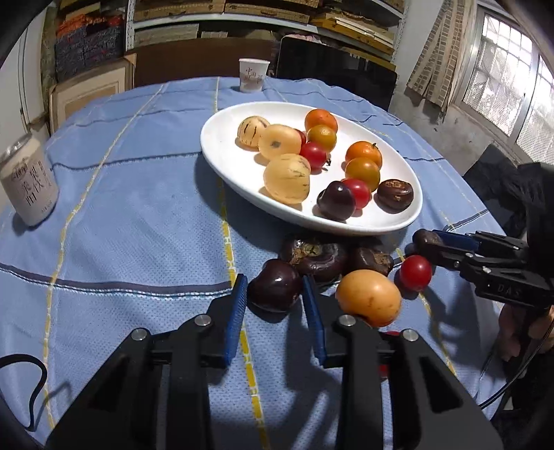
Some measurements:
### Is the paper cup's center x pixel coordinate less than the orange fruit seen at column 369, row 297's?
yes

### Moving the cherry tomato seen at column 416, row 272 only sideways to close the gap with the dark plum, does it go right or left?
left

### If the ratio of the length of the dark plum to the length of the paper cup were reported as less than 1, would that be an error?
no

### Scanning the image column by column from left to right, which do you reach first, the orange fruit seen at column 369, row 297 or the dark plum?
the dark plum

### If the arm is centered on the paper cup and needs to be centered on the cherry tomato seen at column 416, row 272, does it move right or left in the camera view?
right

